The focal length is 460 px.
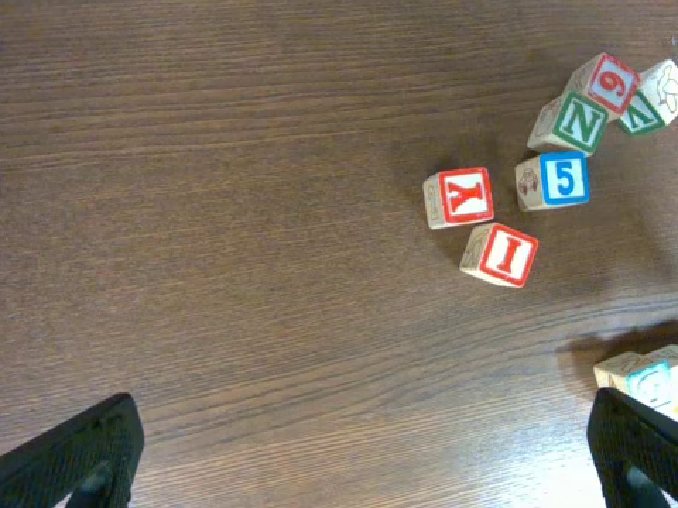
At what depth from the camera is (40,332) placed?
0.26 metres

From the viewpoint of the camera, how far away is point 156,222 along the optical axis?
272mm

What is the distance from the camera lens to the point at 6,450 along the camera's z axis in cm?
26.0

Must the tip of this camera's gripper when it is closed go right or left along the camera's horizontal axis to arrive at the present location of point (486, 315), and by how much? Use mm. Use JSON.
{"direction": "right", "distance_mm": 89}

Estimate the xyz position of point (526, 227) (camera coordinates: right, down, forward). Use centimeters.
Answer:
(12.3, -1.7, 29.3)

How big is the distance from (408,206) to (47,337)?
0.22 m

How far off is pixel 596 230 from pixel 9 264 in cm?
35.8

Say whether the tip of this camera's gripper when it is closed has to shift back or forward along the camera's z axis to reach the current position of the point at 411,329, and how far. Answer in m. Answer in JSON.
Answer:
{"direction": "forward", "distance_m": 0.188}

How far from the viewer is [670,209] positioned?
303mm

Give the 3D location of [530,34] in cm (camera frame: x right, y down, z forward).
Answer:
(12.8, -14.7, 29.8)

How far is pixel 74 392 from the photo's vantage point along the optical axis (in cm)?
26.4

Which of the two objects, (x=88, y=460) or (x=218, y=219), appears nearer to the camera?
(x=88, y=460)

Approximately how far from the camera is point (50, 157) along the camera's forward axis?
0.878 ft

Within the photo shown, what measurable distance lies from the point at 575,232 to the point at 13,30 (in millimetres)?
360

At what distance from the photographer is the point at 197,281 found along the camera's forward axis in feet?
0.90

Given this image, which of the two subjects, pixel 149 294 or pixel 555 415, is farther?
pixel 555 415

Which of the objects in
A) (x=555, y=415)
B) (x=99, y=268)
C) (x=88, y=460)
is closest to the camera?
(x=88, y=460)

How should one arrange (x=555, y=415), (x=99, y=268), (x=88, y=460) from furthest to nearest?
(x=555, y=415)
(x=99, y=268)
(x=88, y=460)

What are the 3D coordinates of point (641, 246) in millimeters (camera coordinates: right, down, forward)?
(208, -5, 300)

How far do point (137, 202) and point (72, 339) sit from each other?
8.5cm

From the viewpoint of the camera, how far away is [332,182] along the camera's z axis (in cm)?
28.2

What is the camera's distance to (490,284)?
0.29 m

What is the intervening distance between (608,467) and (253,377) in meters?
0.22

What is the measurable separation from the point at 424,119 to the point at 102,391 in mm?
250

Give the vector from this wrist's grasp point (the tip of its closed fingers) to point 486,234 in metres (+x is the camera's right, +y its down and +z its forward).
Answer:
(0.081, -0.045, 0.167)

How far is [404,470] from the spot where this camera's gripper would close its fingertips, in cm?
21.3
